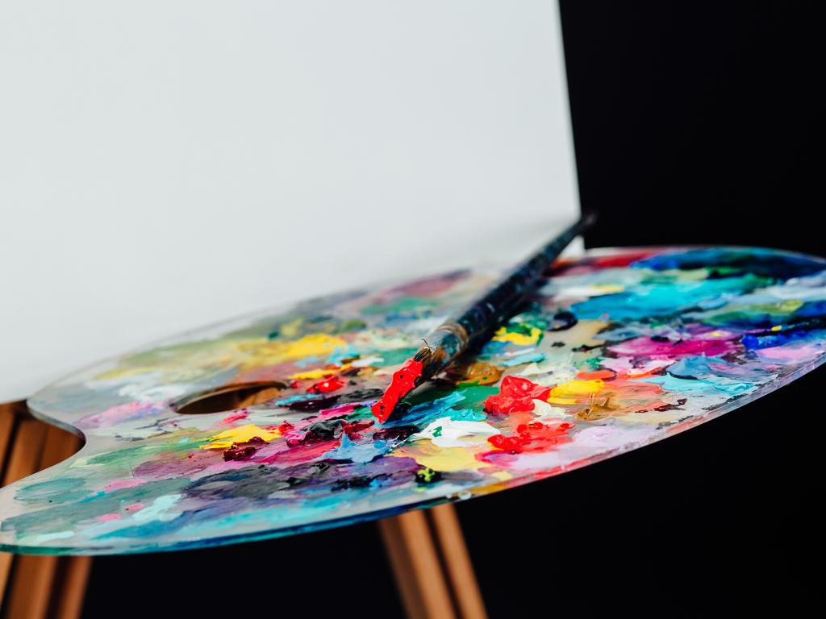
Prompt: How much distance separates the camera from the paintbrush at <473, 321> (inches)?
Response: 29.9

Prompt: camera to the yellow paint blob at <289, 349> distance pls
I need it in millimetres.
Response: 825

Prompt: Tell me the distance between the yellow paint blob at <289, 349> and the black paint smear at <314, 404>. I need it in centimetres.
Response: 11.8

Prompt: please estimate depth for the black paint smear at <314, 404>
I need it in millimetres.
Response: 710

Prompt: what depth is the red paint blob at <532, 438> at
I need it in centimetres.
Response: 62.5

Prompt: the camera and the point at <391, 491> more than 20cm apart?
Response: yes

